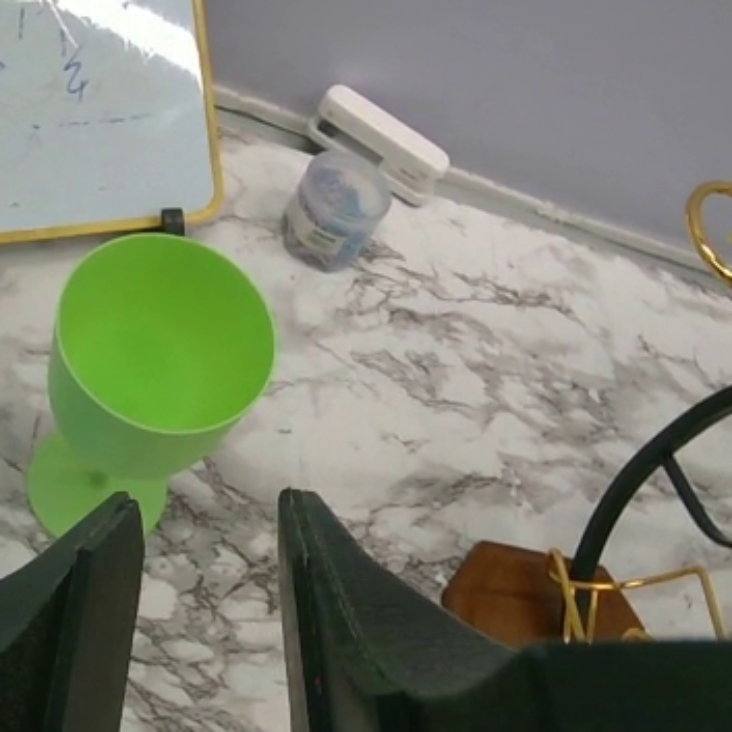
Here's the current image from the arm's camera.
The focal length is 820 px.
Is the small jar wider than a width of 110mm?
[1] Yes
[2] No
[2]
what's the camera-frame offset from the white eraser near 382,137 to the small jar near 334,210 (left/right, up/down, forward/back)?
[1] 42mm to the left, 71mm up and 76mm back
[2] 42mm to the right, 71mm down and 76mm back
[3] 42mm to the right, 71mm up and 76mm back
[4] 42mm to the left, 71mm down and 76mm back
[4]
